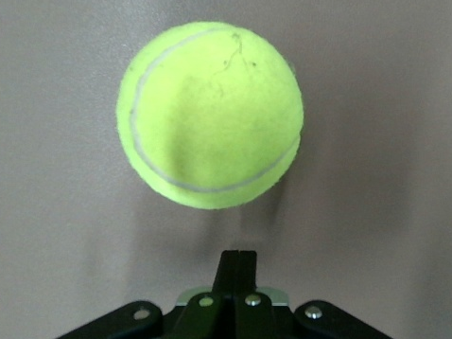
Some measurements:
**How far into the scene is the tennis ball seen at (208, 115), counting from the camera?
Options: 20.9 centimetres | 41.9 centimetres | 10.4 centimetres | 83.8 centimetres**
10.4 centimetres

**Give your best guess for how wide the tennis ball seen at (208, 115) is.
Options: 10.3 centimetres | 6.1 centimetres | 17.6 centimetres**
6.1 centimetres

